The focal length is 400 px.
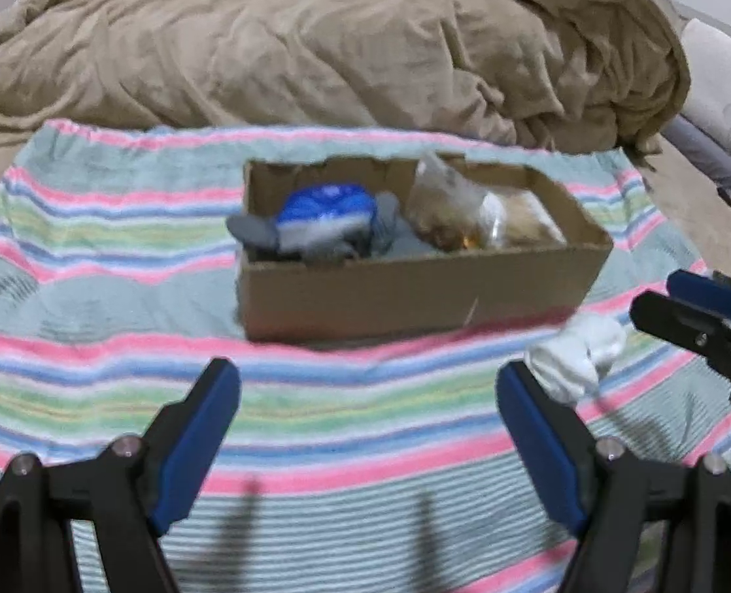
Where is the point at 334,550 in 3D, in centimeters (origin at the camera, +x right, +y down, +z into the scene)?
(-1.6, 13.1, 17.6)

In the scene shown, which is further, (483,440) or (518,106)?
(518,106)

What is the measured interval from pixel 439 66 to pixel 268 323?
37.0cm

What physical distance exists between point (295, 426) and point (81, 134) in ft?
1.182

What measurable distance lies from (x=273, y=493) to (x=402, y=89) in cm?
42.2

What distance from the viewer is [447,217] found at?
0.917 feet

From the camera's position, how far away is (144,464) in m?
0.072

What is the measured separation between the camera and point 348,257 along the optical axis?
204 mm

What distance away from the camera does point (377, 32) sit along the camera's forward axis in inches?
15.57

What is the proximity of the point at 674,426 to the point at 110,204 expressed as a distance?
540mm

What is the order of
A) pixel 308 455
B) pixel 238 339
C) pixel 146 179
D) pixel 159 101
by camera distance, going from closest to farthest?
pixel 308 455 → pixel 238 339 → pixel 146 179 → pixel 159 101

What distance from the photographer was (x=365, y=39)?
397 millimetres

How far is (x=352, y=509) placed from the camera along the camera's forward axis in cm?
19.0

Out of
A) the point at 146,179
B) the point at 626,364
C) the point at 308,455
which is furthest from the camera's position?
the point at 146,179

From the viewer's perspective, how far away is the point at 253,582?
0.155 m

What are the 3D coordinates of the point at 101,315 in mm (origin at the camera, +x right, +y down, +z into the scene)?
(-174, 16, 224)

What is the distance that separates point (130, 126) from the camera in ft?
1.311

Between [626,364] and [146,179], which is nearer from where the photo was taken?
[626,364]

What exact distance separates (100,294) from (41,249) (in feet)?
0.345

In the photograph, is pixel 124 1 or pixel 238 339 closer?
pixel 238 339

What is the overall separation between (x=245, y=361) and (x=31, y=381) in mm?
154

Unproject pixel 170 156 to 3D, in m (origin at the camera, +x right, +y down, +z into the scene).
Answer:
(-0.197, -0.138, 0.353)

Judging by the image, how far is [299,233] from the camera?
0.214 m
